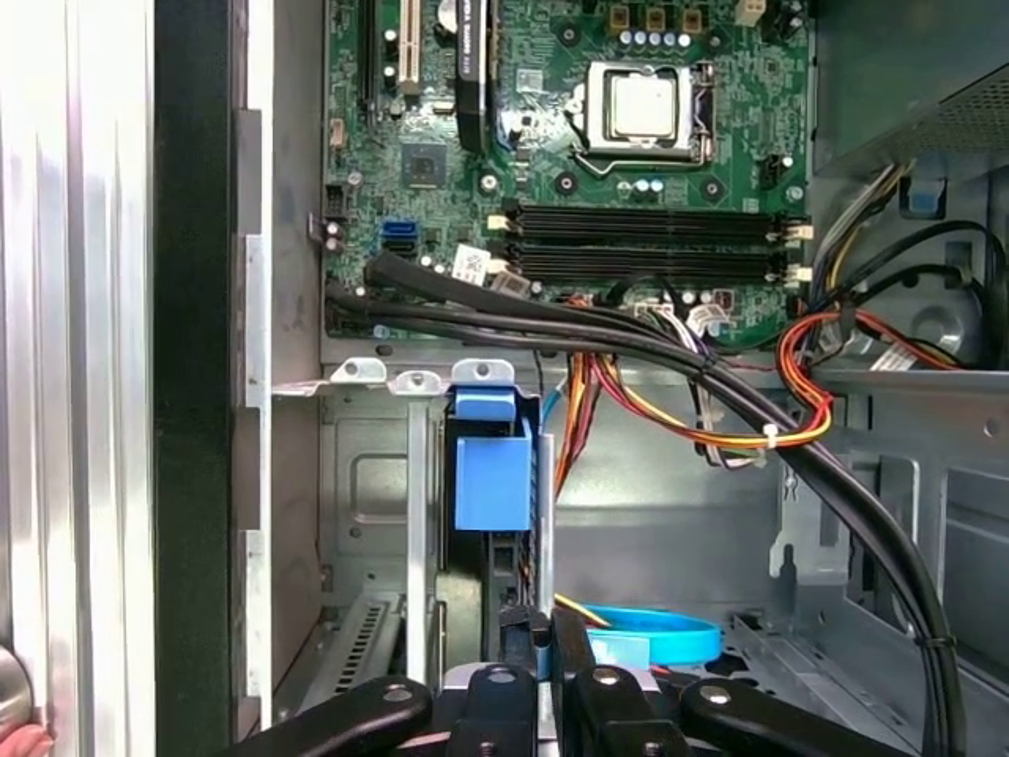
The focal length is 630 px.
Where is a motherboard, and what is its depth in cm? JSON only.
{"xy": [547, 149], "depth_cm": 31.4}
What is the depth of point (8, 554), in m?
0.325
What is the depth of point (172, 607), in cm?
15.4
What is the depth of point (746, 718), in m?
0.097
